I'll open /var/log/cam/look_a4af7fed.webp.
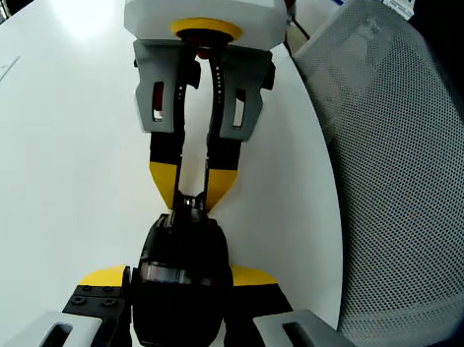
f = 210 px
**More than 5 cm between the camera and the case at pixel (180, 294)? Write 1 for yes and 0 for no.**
1

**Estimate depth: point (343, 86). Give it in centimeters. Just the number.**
25.3

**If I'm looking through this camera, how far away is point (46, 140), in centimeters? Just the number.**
16.7

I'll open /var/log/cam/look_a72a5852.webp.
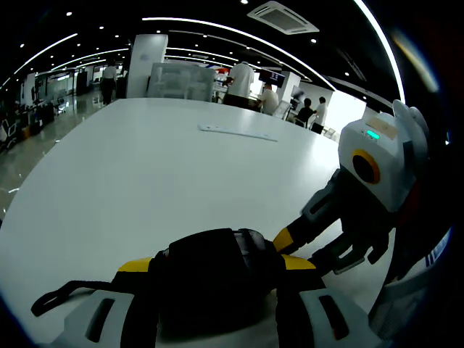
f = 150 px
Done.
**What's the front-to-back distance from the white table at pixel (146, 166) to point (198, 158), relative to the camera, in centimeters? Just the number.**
5.5

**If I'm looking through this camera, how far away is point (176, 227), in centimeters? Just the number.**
16.0

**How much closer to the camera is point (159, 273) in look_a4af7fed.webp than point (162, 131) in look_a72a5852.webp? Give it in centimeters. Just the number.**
26.0

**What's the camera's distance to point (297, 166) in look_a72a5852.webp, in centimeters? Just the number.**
36.3

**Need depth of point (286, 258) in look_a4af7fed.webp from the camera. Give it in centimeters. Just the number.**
17.4

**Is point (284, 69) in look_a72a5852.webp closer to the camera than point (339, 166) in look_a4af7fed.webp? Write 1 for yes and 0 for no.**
0

